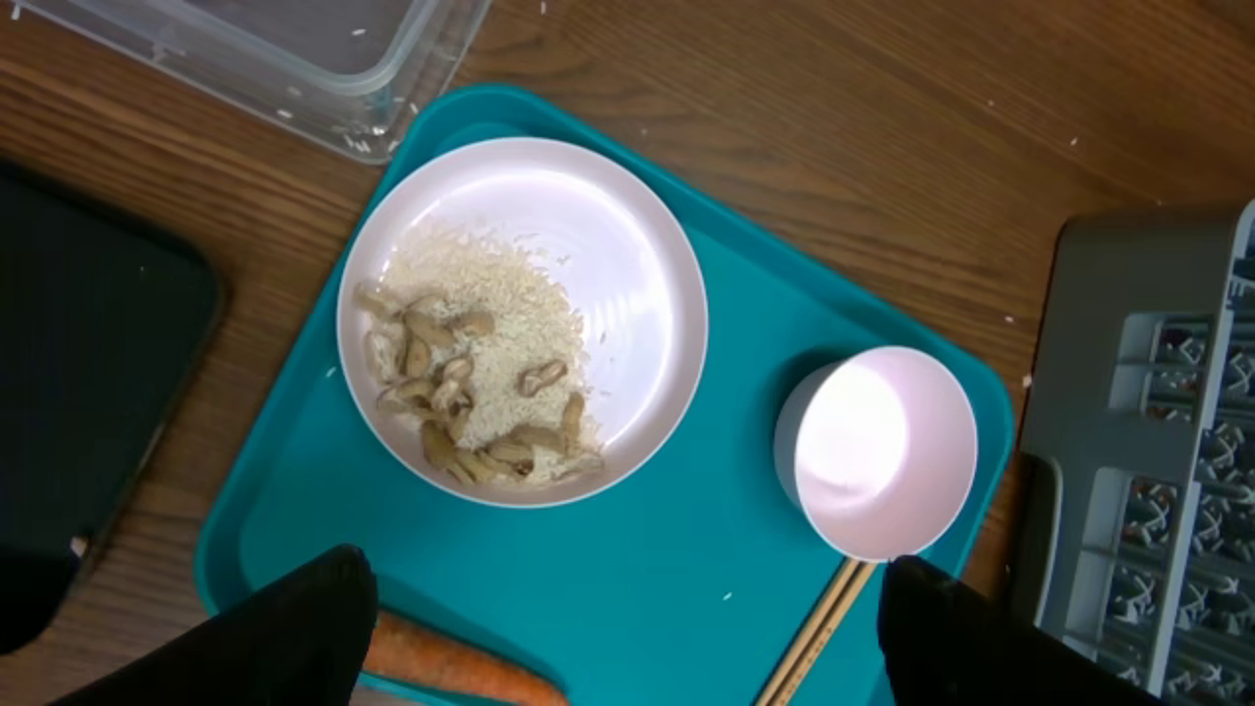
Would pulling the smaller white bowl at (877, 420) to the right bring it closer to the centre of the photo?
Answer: no
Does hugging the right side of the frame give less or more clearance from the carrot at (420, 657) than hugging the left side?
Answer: more
